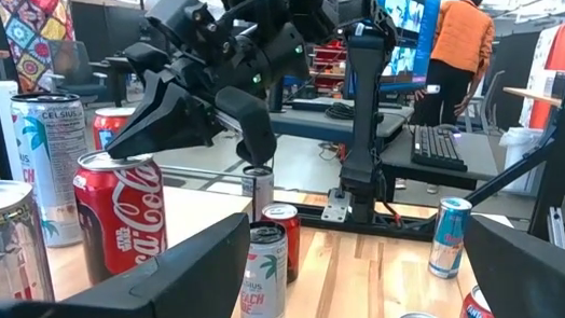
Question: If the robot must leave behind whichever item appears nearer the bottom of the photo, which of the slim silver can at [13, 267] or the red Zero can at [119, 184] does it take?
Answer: the red Zero can

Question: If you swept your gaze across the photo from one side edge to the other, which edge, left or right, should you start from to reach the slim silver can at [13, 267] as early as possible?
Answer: left

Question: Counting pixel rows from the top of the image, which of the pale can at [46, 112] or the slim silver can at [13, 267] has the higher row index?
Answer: the slim silver can

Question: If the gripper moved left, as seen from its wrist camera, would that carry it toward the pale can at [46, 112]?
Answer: yes

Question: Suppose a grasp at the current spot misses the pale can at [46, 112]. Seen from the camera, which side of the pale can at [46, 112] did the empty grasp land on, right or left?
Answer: right

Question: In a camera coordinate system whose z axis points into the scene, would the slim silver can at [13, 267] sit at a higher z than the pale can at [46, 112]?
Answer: no

